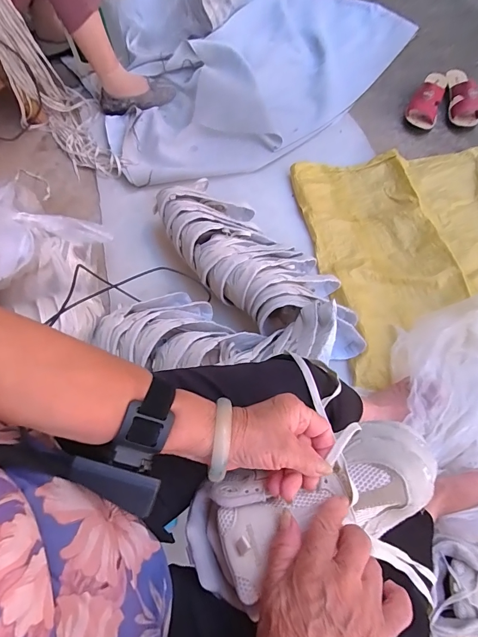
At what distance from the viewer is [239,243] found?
2.533ft

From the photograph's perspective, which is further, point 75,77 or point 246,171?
point 75,77

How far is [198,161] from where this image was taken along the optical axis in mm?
1002

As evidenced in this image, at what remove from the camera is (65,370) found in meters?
0.257

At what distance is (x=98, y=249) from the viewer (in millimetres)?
927

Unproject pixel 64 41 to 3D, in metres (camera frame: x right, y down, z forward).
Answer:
(-0.564, -0.897, 1.171)

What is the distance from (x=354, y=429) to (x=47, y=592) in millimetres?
256

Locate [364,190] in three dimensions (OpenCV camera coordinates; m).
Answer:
(0.333, -0.339, 0.960)

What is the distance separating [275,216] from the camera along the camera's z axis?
0.960 meters

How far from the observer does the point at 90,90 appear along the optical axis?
1099 mm

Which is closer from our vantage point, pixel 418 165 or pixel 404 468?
pixel 404 468

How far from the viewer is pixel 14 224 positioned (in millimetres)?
736

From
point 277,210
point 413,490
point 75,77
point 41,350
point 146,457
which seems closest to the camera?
point 41,350

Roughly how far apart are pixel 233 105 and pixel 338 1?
694mm

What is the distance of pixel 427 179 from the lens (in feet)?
3.205

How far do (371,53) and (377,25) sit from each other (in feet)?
0.479

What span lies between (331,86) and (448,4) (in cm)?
70.4

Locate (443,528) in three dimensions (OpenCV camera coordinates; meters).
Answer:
(0.344, 0.353, 0.608)

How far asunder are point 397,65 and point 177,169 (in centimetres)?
81.4

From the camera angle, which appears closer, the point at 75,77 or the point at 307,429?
the point at 307,429

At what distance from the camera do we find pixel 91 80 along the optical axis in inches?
42.49

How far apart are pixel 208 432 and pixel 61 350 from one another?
126mm

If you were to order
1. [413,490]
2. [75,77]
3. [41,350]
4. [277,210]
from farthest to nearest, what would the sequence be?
[75,77] > [277,210] > [413,490] > [41,350]
